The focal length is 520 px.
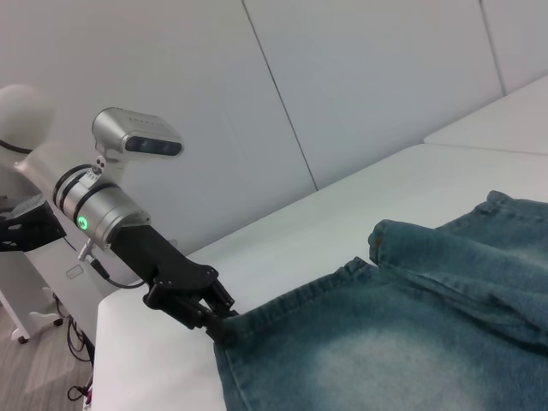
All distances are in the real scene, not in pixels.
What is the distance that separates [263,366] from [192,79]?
0.507m

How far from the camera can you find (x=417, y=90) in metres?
0.914

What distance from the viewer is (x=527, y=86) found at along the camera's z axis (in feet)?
3.164

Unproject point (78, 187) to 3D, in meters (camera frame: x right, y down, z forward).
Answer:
(-0.204, -0.020, 0.532)

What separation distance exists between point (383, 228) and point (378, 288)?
67 millimetres

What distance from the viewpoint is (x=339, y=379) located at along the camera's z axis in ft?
1.295

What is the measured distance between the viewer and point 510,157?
0.678 metres

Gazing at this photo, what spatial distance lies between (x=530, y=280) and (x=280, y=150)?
1.821 feet

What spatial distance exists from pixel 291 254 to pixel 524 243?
0.287 m

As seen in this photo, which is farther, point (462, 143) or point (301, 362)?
point (462, 143)

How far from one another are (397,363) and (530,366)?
95 millimetres

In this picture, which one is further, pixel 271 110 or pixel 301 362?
pixel 271 110

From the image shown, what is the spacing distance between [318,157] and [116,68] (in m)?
0.354

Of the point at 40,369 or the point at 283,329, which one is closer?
the point at 283,329

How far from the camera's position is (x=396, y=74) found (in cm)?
89.7

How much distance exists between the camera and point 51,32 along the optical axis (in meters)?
0.738

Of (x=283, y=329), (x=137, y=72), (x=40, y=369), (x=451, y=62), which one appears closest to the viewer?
(x=283, y=329)

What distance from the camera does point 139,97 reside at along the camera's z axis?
0.792 m

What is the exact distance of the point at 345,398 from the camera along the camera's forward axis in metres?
0.372

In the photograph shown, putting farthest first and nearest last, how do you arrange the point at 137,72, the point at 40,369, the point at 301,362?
1. the point at 40,369
2. the point at 137,72
3. the point at 301,362

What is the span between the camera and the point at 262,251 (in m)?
0.726

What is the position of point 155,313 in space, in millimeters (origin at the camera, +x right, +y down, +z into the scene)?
(-160, 138, 675)

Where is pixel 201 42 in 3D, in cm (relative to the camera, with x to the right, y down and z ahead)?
(-11.8, -25.3, 79.9)
